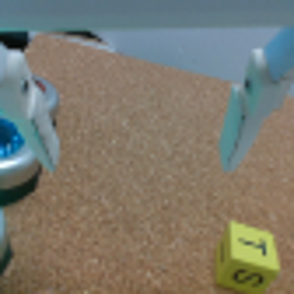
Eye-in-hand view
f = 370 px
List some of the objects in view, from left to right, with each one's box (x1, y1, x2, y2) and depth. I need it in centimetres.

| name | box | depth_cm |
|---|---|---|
| silver round container | [0, 77, 60, 189] | 26.7 |
| yellow letter cube | [217, 220, 280, 294] | 26.3 |

